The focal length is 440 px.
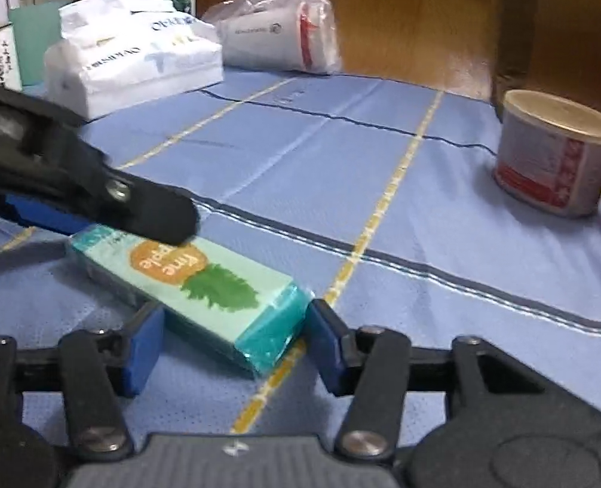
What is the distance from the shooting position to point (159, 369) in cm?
13.6

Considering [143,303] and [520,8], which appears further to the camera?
[520,8]

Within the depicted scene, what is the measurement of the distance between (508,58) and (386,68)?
149mm

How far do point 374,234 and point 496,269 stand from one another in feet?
0.203

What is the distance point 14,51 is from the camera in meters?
0.363

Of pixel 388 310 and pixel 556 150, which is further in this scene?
pixel 556 150

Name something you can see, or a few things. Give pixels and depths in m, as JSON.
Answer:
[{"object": "red-and-white can", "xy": [549, 157], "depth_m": 0.222}, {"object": "white tissue pack", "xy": [131, 61], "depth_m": 0.322}]

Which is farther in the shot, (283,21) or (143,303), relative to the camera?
(283,21)

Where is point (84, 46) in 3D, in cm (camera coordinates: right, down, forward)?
(-17.1, -15.9, 30.2)

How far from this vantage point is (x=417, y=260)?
19.7cm

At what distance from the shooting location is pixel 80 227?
18.6 centimetres

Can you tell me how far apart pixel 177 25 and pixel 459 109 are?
0.910ft

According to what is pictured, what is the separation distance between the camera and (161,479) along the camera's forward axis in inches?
1.96

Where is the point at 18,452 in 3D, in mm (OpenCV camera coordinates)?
(-37, 30, 47)

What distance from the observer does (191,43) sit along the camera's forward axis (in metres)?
0.367

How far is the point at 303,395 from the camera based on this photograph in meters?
0.139

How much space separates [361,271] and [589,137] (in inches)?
6.01

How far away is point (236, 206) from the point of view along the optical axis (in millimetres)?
225
